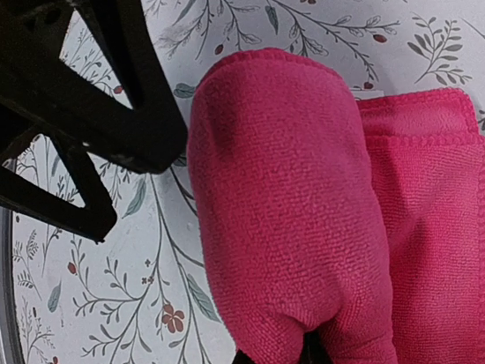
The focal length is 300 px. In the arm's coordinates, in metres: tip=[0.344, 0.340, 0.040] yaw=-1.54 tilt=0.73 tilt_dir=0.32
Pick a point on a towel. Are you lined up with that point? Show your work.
Towel: pixel (324, 192)
Going straight down, the gripper lands at: (300, 323)
Gap right in the picture ≈ 0.018 m
Gap up in the picture ≈ 0.044 m
Picture right, in the arm's axes = (cos(yaw), sin(yaw)) = (cos(-1.54), sin(-1.54)) = (0.031, -1.000)
Picture up, in the arm's axes = (-sin(yaw), cos(yaw)) = (1.000, 0.031)
Move = gap right × picture right + gap up × picture up = 0.018 × (0.031, -1.000) + 0.044 × (1.000, 0.031) = (0.045, -0.017) m
Goal = tip + move = (0.344, 0.340) + (0.045, -0.017) = (0.389, 0.323) m
Length of the move = √(0.045² + (-0.017)²) = 0.048 m
Lined up (within 0.02 m)? 0.048 ≥ 0.02, so no
